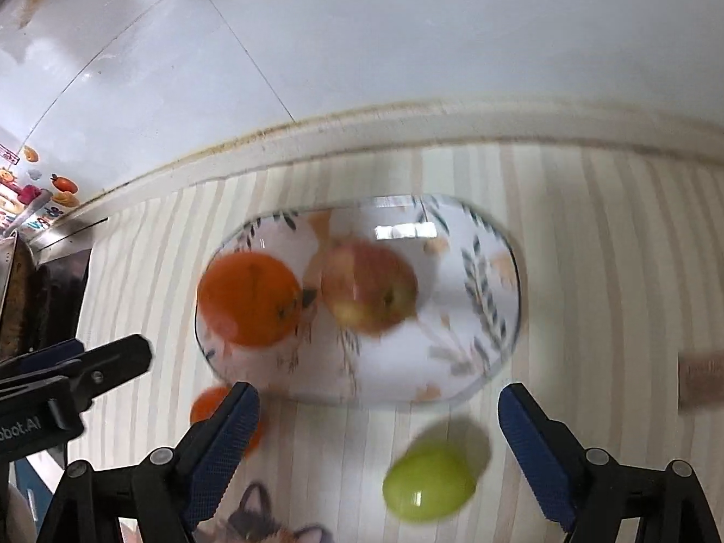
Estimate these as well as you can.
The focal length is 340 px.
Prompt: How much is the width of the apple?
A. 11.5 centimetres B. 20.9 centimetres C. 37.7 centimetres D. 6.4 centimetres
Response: D.

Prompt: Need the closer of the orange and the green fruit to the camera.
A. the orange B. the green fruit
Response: B.

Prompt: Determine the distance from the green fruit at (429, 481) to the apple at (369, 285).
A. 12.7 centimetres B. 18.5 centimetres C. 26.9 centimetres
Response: A.

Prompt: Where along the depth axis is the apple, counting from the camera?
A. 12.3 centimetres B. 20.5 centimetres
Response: B.

